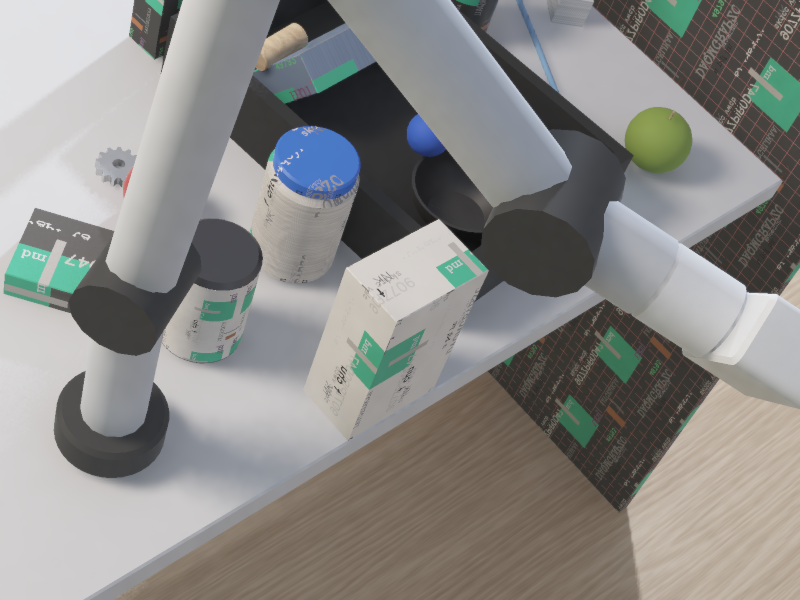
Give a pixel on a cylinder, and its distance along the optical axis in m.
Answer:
(282, 45), 1.437 m

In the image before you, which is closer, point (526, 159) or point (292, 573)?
point (526, 159)

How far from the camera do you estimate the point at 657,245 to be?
0.87 m

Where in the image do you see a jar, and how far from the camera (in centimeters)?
(305, 203), 126.3 centimeters

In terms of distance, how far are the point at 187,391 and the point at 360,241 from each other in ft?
0.75

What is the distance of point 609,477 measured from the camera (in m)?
2.40

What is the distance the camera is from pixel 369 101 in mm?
1514

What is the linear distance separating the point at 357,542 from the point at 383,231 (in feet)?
3.32

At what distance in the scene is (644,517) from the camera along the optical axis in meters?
2.42

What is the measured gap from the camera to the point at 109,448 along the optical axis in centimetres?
116.2

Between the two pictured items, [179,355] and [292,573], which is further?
[292,573]

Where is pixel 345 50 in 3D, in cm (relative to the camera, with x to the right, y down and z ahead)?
(-5.2, -23.7, 143.1)

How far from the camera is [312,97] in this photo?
1.50 m

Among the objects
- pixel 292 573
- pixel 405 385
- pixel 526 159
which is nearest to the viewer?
pixel 526 159

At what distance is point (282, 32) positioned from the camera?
4.740 ft

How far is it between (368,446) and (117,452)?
1229 mm

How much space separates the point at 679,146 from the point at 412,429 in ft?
3.29

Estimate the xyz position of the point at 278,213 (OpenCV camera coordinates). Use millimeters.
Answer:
(-103, -74, 1283)

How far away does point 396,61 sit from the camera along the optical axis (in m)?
0.81
